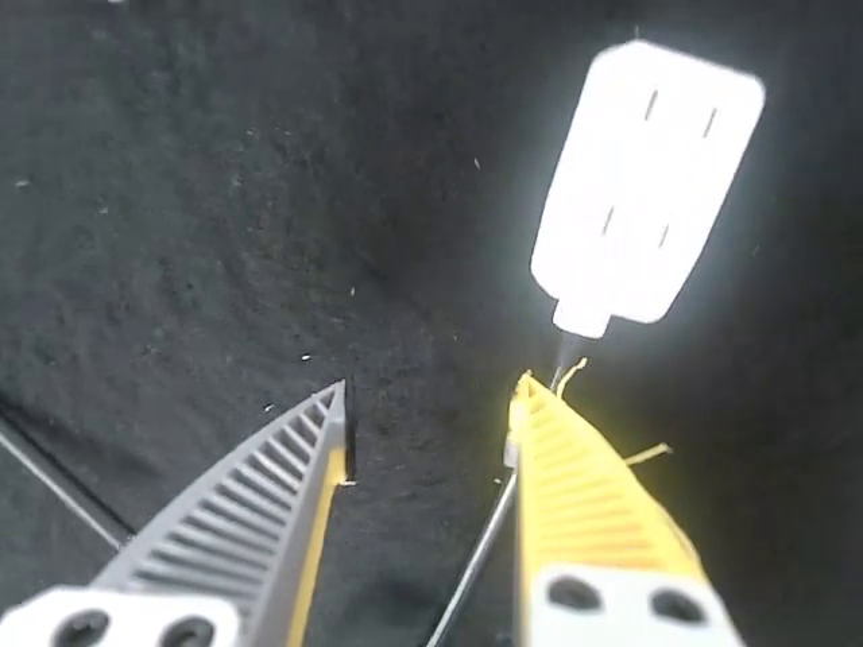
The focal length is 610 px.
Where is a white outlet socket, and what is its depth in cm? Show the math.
Location: (647, 182)
Opposite edges: (593, 337), (687, 54)
Span in pixels = √((687 - 593)² + (337 - 54)²) = 298 px
Real span ≈ 5.8 cm
Depth = focal length · real span / span in pixels = 610 · 5.8 / 298 = 11.9 cm
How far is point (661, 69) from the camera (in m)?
0.114
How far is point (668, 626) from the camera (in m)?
0.069
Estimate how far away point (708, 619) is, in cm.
7.0
